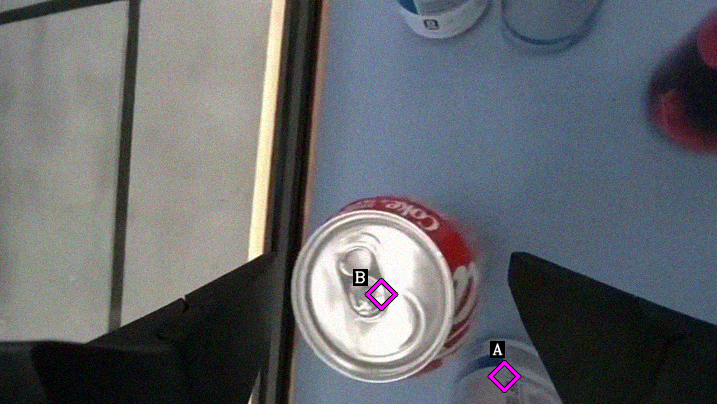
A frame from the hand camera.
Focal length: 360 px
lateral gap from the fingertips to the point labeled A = 5.1 cm to the right
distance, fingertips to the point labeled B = 0.9 cm
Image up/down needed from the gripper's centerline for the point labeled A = down
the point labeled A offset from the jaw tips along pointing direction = 2.3 cm
